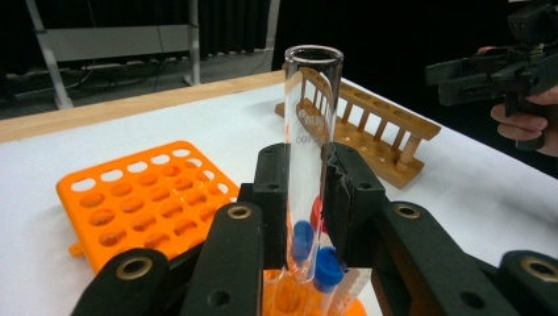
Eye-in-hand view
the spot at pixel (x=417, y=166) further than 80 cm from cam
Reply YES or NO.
NO.

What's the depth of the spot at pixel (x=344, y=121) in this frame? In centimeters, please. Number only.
46.4

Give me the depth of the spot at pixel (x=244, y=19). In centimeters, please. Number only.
244.2

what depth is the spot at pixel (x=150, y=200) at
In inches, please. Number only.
9.3

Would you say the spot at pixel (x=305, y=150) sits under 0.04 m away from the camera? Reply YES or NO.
NO.

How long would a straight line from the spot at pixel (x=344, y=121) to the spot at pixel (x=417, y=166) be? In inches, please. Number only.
5.2

